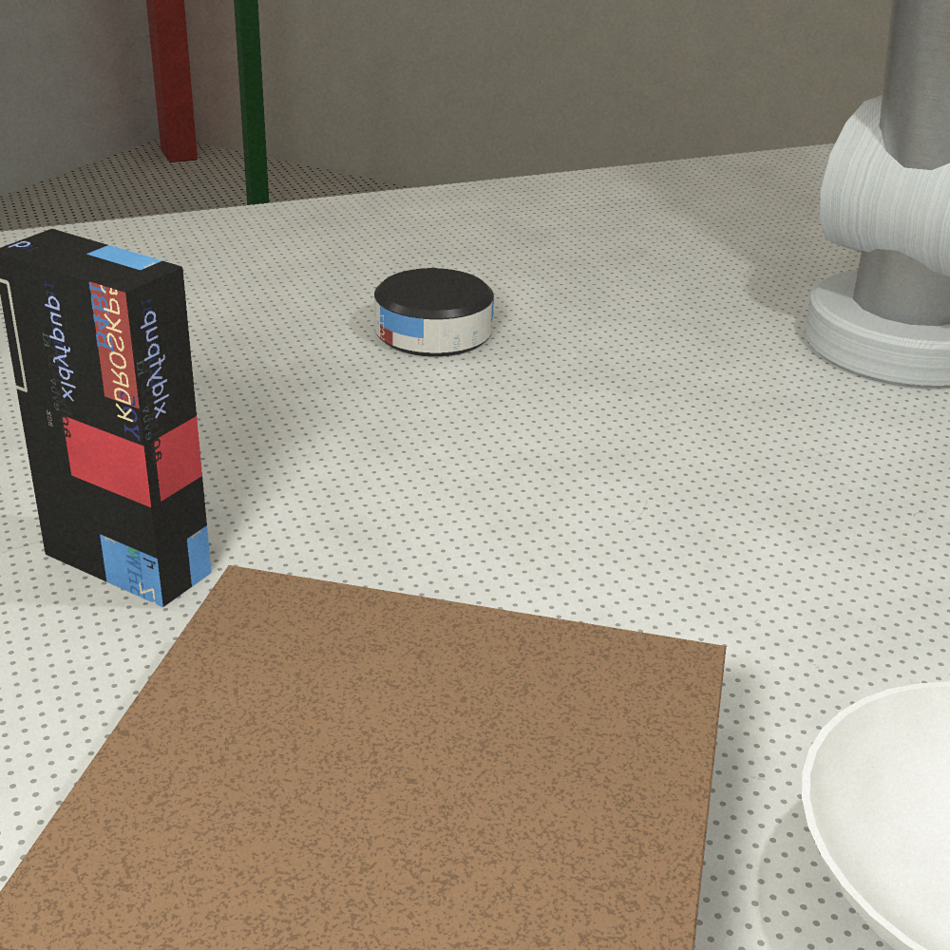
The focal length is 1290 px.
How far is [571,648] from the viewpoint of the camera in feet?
1.82

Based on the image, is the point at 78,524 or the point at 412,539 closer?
the point at 78,524

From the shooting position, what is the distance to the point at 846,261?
1.08m

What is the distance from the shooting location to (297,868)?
446 mm

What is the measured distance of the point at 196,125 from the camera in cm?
395.3

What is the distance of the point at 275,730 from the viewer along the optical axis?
0.51m

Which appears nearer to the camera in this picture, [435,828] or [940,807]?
[435,828]

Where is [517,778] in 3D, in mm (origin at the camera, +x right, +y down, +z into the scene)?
(16, 114, 486)

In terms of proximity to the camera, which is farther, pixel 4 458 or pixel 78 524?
pixel 4 458

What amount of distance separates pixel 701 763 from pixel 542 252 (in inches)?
25.78

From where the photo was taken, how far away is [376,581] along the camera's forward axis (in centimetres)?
67.0

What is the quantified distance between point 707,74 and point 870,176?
7.930ft

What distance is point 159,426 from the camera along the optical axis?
0.60 m

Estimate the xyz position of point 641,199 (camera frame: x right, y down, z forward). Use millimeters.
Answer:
(155, -256, 1200)

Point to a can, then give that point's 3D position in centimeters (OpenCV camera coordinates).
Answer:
(433, 312), at (-2.8, -11.1, 88.3)

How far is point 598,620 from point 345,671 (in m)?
0.16

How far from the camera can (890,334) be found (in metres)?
0.87

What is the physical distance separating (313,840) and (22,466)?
0.39 meters
